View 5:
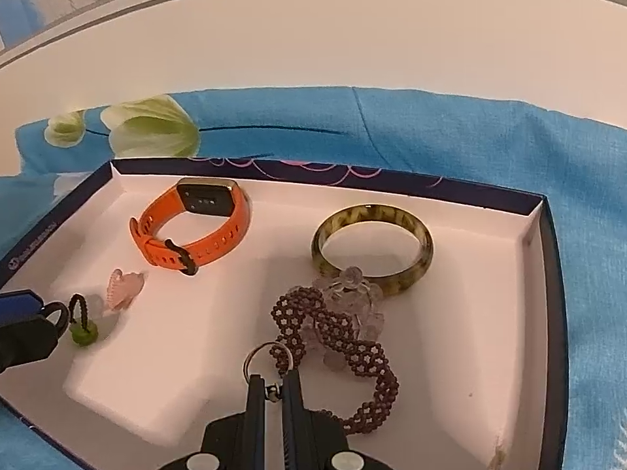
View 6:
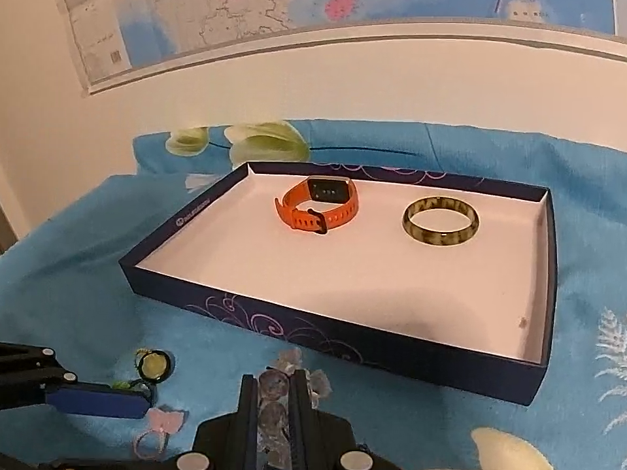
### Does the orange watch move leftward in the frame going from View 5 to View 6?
no

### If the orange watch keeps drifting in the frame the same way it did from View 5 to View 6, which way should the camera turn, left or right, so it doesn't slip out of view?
right

